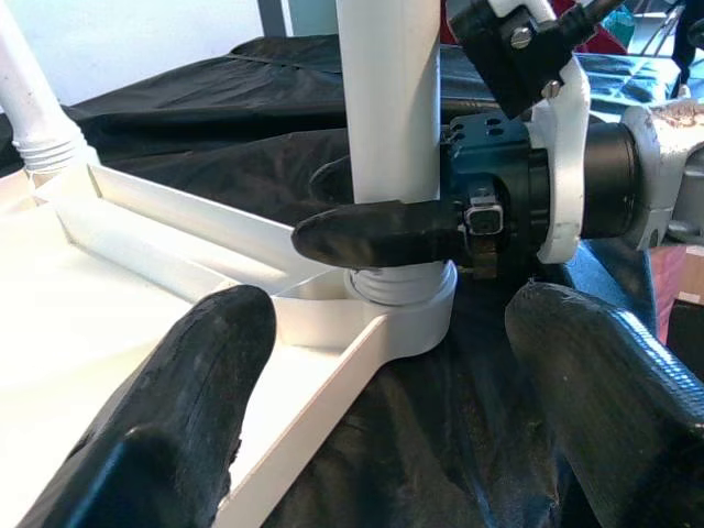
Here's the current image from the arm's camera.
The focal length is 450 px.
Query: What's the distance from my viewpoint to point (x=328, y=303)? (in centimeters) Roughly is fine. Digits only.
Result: 19
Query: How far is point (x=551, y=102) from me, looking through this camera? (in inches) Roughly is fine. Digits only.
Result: 6
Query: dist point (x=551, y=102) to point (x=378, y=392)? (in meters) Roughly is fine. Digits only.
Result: 0.12
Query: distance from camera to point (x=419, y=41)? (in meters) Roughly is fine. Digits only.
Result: 0.15
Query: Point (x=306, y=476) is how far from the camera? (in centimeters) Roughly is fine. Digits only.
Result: 16
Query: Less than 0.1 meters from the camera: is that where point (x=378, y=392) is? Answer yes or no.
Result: No
